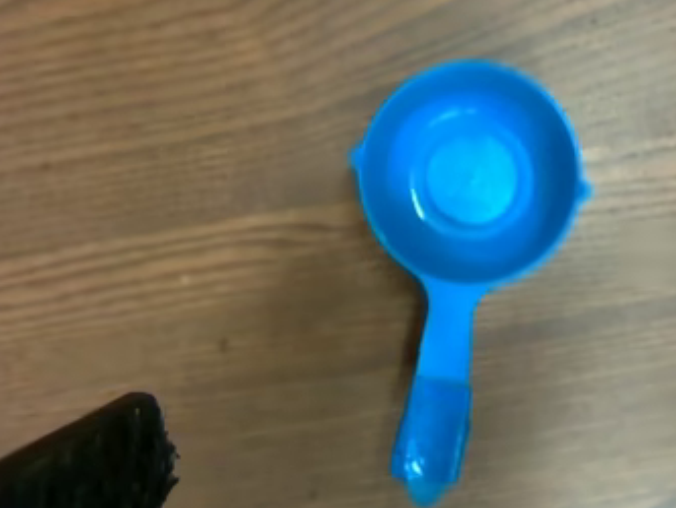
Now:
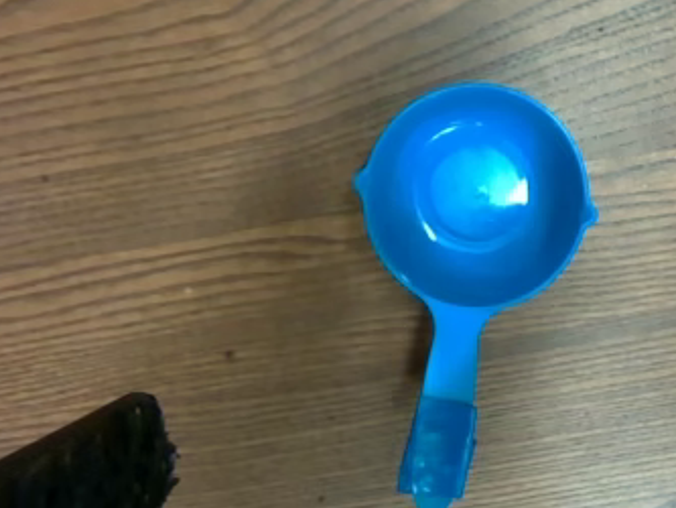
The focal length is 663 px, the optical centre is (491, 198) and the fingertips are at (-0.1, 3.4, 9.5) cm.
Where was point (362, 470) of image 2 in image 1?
[356, 464]
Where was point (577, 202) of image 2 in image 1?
[570, 177]
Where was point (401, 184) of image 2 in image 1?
[396, 166]
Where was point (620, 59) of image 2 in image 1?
[612, 50]
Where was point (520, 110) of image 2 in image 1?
[512, 88]
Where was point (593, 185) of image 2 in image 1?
[589, 170]
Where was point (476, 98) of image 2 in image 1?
[469, 77]
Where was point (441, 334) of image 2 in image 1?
[434, 312]
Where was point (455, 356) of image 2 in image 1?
[448, 335]
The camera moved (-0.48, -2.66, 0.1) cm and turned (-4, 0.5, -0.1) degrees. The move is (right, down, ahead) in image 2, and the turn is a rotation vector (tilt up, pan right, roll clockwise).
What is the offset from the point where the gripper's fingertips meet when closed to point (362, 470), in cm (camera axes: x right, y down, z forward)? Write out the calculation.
Match in image 1: (356, 464)
Lens distortion: small
Without the rotation = (356, 464) rotated by (4, -0.5, 0.1) degrees = (353, 412)
Shift in y = 412 - 470 = -58 px
Pixels from centre = 412 - 198 = 214 px
Depth = (focal length × move down - pixels from centre × move ahead) / shift = (663 × (-2.66) - 214 × 0.1) / (-58) = (-1763.58 - 21.4) / (-58) = -1784.98 / (-58) = 30.8 cm
Right of the camera = (x - centre x) × depth / focal length = (362 - 491) × 30.8 / 663 = -6.0 cm
Down from the camera = (y - centre y) × depth / focal length = (470 - 198) × 30.8 / 663 = 12.6 cm
Offset = (right, down, depth) - fingertips = (-6.0, 12.6, 30.8) - (-0.1, 3.4, 9.5) = (-5.9, 9.2, 21.3) cm
Would the fingertips close on that exact spot? no
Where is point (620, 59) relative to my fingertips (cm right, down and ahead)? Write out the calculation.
Match in image 1: (612, 50)
Lens distortion: small
Without the rotation = (612, 50) rotated by (4, -0.5, 0.1) degrees = (608, 1)
Shift in y = 1 - 59 = -58 px
Pixels from centre = 1 - 198 = -197 px
Depth = (focal length × move down - pixels from centre × move ahead) / shift = (663 × (-2.66) - (-197) × 0.1) / (-58) = (-1763.58 - (-19.7)) / (-58) = -1743.88 / (-58) = 30.1 cm
Right of the camera = (x - centre x) × depth / focal length = (620 - 491) × 30.1 / 663 = 5.9 cm
Down from the camera = (y - centre y) × depth / focal length = (59 - 198) × 30.1 / 663 = -6.3 cm
Offset = (right, down, depth) - fingertips = (5.9, -6.3, 30.1) - (-0.1, 3.4, 9.5) = (6.0, -9.7, 20.6) cm
Would the fingertips close on that exact spot? no
